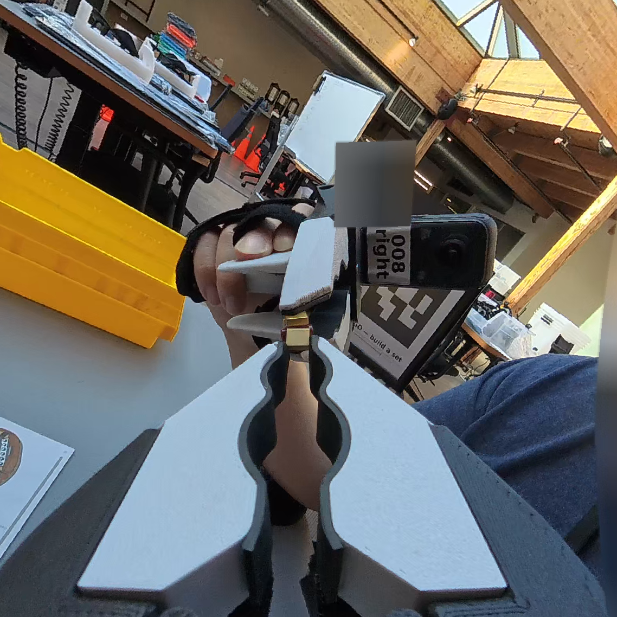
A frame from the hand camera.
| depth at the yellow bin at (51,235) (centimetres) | 50 |
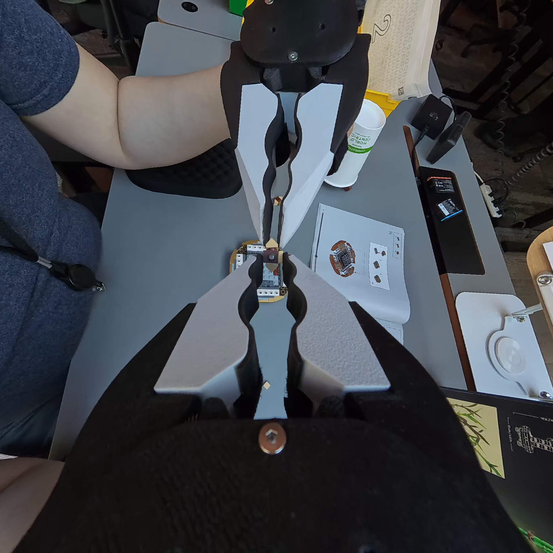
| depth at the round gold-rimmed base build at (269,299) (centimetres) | 34 |
